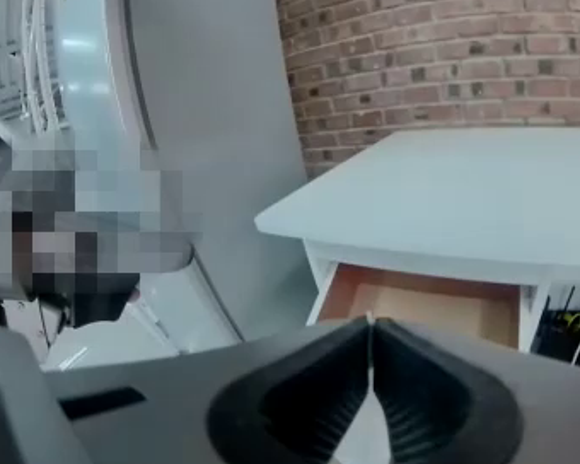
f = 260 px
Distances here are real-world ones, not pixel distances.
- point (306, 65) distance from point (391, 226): 78.5 centimeters
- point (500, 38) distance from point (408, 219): 64.1 centimeters
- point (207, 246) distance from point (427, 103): 71.6 centimeters
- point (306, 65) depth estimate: 79.5 centimeters
